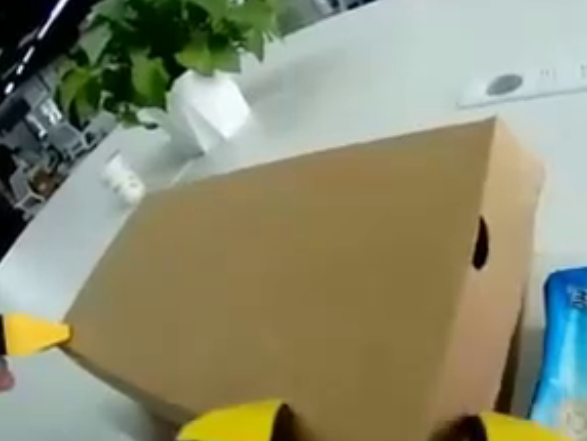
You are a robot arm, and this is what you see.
1. Depth estimate for pixel (380,386), please.
about 11.0 centimeters
2. Where along the depth axis is pixel (159,87), counting from the camera?
about 51.1 centimeters
3. Who is nearer to the camera, pixel (157,66) or pixel (159,384)?
pixel (159,384)
4. Is it more than 5 centimeters from the camera to pixel (495,439)?
yes
5. Depth reading at pixel (466,25)?
about 53.0 centimeters
